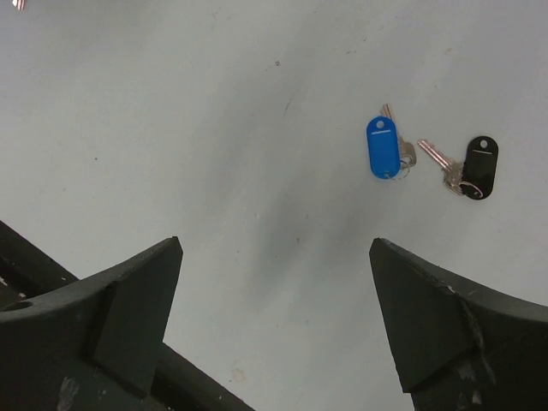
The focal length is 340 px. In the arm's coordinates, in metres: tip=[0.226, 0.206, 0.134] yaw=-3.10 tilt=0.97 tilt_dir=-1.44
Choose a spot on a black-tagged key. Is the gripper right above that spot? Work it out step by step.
Black-tagged key: at (482, 151)
Going straight down, the gripper lands at: (297, 240)
Offset right in the picture ~ 0.140 m
Offset up in the picture ~ 0.064 m
Picture right, in the arm's axes = (cos(yaw), sin(yaw)) = (cos(-3.10), sin(-3.10)) = (-0.999, -0.042)
Picture up, in the arm's axes = (-sin(yaw), cos(yaw)) = (0.042, -0.999)
Move = offset right * picture right + offset up * picture up = 0.140 * (-0.999, -0.042) + 0.064 * (0.042, -0.999) = (-0.137, -0.070) m
Target = tip + move = (0.226, 0.206) + (-0.137, -0.070) = (0.089, 0.136) m
Distance to move = sqrt((-0.137)**2 + (-0.070)**2) = 0.154 m
Lined up (within 0.02 m)? 0.154 >= 0.02, so no
